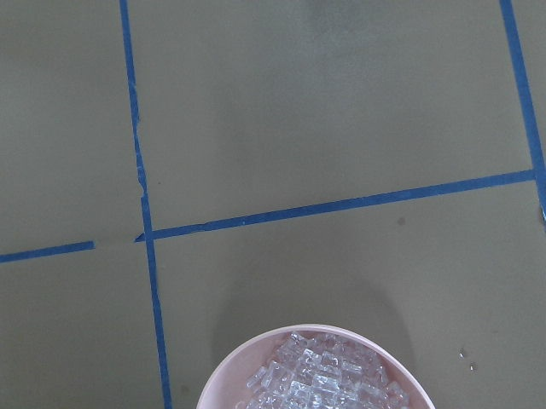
So how far away from us is the point at x=313, y=86 in this picture, in meters? Answer in JSON.

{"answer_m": 0.419}

Is the point at x=466, y=343 less than 0.16 m out from the lens? Answer in JSON.

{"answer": false}

please estimate depth for the point at x=265, y=377
Give it in meters. Answer in JSON.

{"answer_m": 0.372}

